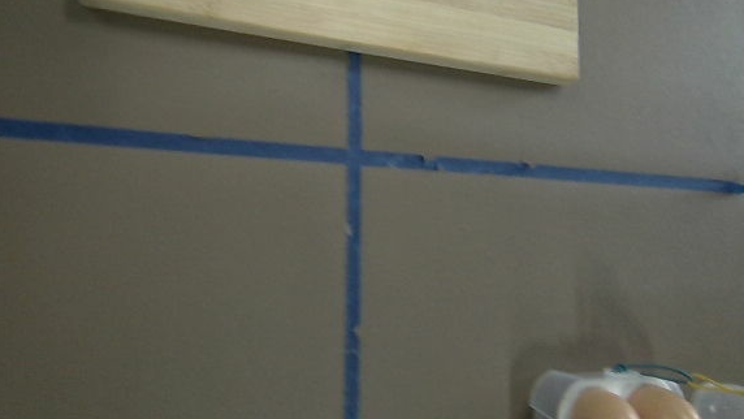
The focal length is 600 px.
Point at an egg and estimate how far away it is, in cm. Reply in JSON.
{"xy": [604, 415], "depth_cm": 37.6}
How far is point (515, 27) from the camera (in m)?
0.42
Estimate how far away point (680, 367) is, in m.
0.46
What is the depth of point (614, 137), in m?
0.46
